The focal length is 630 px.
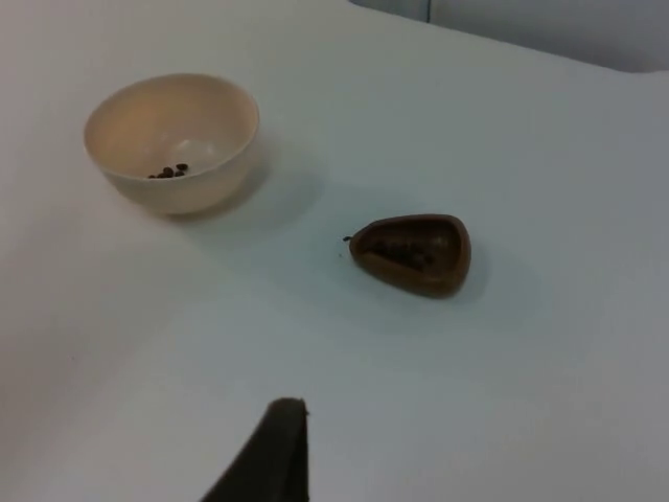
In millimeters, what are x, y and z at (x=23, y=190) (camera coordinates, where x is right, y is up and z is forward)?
(-280, 71, 582)

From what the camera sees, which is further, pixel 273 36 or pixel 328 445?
pixel 273 36

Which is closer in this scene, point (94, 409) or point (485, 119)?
point (94, 409)

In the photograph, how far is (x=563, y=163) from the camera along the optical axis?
0.591 meters

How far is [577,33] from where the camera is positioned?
71.4 cm

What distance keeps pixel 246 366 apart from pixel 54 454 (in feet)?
0.438

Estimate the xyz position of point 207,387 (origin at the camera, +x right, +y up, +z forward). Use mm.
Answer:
(-87, -82, 444)

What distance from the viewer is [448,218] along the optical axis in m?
0.512

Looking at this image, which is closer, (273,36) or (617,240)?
(617,240)

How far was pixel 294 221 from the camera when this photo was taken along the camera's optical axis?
1.802 feet

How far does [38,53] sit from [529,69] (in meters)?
0.551

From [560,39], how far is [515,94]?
12.1 cm

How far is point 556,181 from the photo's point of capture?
575mm

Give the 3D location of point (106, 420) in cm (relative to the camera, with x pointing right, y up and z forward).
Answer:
(-15.2, -10.1, 42.9)

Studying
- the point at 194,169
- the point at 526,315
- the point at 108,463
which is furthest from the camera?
the point at 194,169

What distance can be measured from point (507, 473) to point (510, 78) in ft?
1.458

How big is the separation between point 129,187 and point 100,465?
0.209m

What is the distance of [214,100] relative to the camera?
582 mm

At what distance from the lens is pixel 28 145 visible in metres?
0.624

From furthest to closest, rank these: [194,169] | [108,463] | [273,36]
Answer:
[273,36] > [194,169] > [108,463]

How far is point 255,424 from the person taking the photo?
42.5cm

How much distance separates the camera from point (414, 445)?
1.351 feet

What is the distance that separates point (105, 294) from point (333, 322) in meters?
0.181
